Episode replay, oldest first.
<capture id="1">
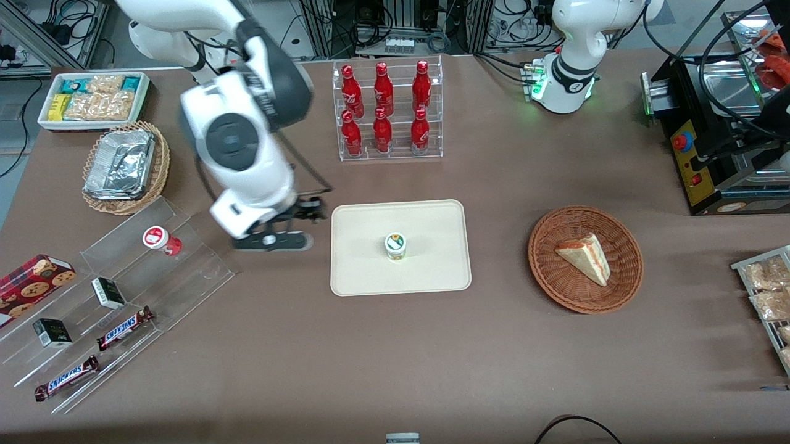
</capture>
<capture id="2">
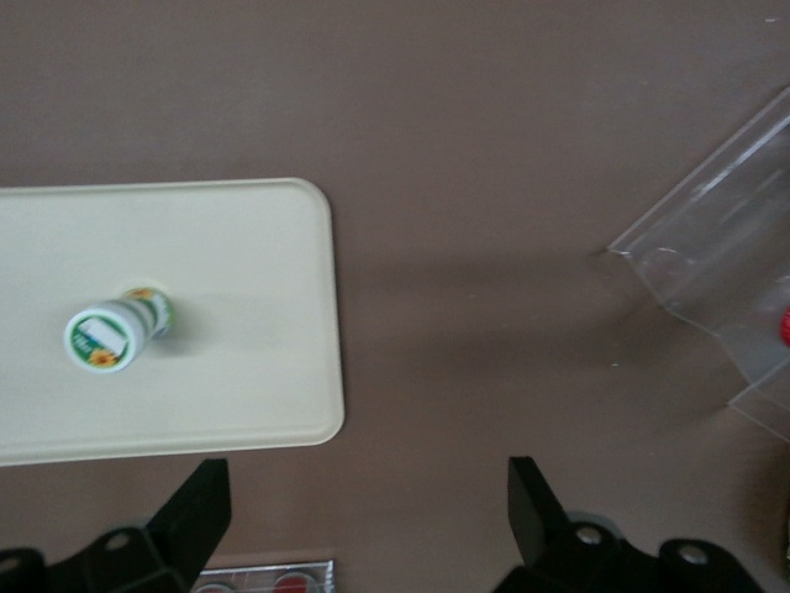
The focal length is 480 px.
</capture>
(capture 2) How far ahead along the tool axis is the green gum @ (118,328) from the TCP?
about 0.221 meters
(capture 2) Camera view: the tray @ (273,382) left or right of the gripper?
left
